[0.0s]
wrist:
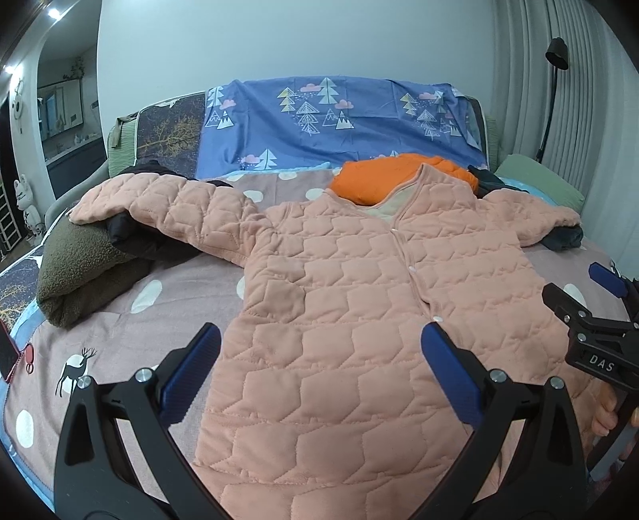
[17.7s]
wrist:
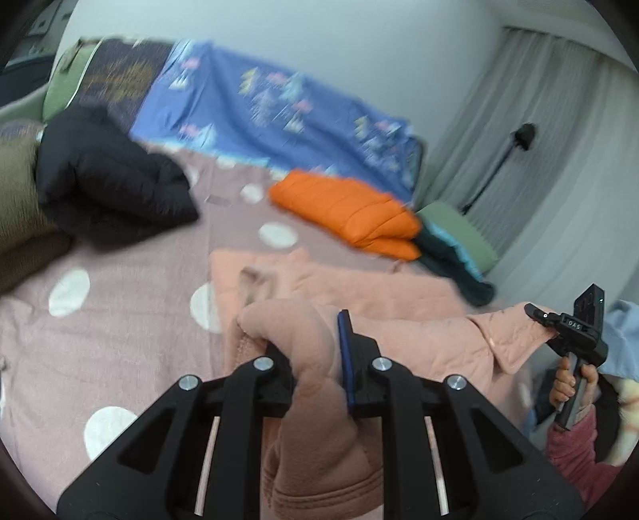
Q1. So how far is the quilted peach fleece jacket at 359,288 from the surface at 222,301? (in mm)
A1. approx 168 mm

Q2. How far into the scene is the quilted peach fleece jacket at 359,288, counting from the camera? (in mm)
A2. Roughly 307 mm from the viewpoint.

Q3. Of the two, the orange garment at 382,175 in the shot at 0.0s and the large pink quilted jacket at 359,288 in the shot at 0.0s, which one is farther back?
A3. My answer is the orange garment.

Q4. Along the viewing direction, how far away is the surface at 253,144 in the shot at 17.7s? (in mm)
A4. The depth is 931 mm.

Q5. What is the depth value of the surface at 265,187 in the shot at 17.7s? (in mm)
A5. Roughly 732 mm.

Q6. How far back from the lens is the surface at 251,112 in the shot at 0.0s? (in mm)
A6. 991 mm.

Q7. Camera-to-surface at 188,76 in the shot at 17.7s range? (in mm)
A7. Its depth is about 719 mm.

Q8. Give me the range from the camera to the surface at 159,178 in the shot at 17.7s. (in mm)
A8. It's 299 mm away.

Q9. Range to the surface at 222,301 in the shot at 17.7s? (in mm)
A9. The camera is 228 mm from the surface at 222,301 in the shot at 17.7s.

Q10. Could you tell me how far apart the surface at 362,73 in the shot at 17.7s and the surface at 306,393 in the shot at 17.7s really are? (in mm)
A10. Straight line: 1461 mm.

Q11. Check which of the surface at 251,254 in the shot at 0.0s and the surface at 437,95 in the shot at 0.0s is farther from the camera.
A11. The surface at 437,95 in the shot at 0.0s.

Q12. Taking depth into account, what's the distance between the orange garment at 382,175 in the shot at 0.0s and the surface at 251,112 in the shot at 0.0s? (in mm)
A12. roughly 826 mm

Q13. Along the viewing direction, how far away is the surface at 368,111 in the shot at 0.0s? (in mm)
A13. Maybe 1013 mm.

